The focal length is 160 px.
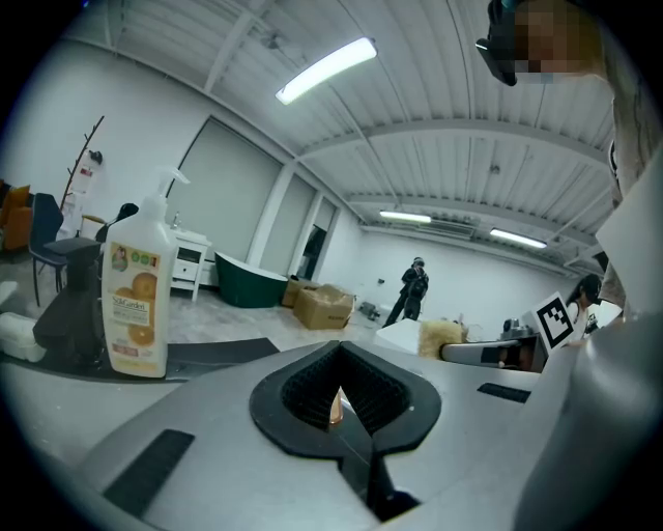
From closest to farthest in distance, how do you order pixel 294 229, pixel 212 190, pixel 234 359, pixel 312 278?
pixel 234 359 < pixel 212 190 < pixel 294 229 < pixel 312 278

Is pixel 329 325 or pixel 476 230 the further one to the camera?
pixel 476 230

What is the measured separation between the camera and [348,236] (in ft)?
15.005

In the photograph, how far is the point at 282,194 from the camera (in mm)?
2779

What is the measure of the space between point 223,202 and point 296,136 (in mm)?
1669

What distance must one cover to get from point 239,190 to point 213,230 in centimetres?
79.2

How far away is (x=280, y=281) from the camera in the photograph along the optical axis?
2.425 meters

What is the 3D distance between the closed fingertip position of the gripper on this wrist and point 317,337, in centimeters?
215.1

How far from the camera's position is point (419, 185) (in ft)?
8.373

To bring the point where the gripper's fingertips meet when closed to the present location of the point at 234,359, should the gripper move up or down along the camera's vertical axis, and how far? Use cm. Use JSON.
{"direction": "down", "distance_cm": 15.5}

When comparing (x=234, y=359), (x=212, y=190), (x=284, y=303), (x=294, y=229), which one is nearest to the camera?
(x=234, y=359)

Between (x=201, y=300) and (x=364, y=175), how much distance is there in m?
3.499

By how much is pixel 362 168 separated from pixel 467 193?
196.8 centimetres

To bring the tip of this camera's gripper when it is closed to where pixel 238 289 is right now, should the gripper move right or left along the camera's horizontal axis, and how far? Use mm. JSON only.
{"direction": "left", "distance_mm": 1359}

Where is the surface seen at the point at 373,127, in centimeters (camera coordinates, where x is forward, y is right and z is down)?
(170.4, 49.7, -185.3)

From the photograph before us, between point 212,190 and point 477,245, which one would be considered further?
point 477,245

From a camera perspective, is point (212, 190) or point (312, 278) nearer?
point (212, 190)

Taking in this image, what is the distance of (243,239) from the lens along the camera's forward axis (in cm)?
254.0

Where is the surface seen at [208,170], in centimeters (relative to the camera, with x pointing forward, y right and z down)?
(177.8, -192.0, -140.9)

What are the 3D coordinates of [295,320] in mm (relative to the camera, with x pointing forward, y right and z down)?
(2325, -632, 882)

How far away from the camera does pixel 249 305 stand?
212.6 centimetres

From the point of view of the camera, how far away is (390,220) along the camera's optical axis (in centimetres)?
437.5

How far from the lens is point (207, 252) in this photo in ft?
6.861

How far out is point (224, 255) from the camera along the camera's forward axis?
2.048m

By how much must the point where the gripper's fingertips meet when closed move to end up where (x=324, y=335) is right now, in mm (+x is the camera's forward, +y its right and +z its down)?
(2057, -179, 982)

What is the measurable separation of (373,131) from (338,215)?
2465 millimetres

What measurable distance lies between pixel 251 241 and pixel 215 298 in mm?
1175
